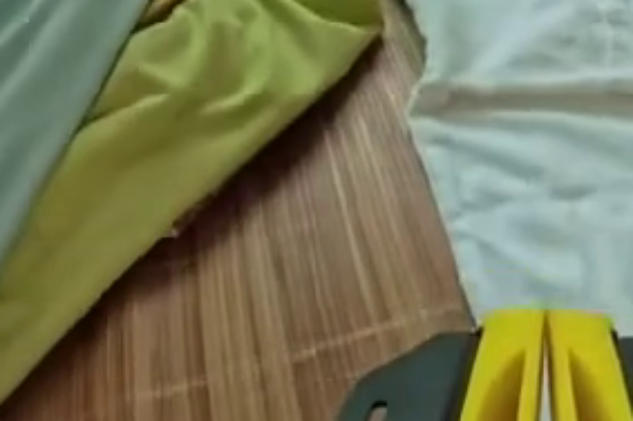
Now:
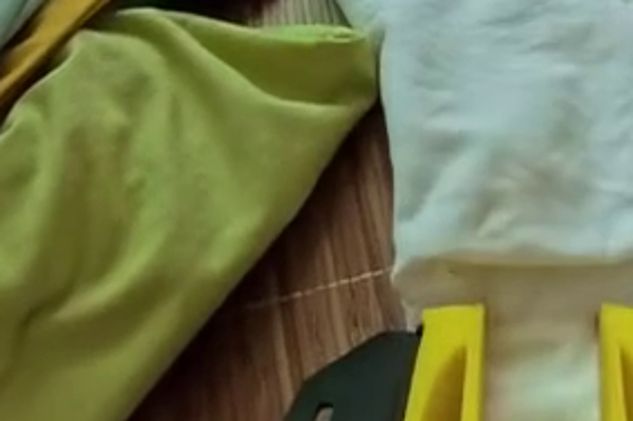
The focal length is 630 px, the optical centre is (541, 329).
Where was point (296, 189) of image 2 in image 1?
[340, 65]
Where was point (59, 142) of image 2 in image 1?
[207, 28]
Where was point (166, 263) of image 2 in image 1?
[266, 91]
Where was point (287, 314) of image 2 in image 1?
[333, 132]
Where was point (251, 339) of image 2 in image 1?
[311, 143]
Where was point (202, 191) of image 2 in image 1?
[287, 61]
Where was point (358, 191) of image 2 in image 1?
[375, 77]
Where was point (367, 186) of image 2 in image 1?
[380, 74]
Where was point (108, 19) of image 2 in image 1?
out of view
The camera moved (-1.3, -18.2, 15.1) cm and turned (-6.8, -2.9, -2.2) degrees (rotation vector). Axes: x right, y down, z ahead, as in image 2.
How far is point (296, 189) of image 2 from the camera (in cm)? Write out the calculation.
In image 1: (340, 65)
Lens distortion: too large to triangulate
Depth by eye ≈ 24.7 cm
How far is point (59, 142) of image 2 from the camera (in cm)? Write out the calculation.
In image 1: (207, 28)
Lens distortion: too large to triangulate
Depth by eye ≈ 19.6 cm
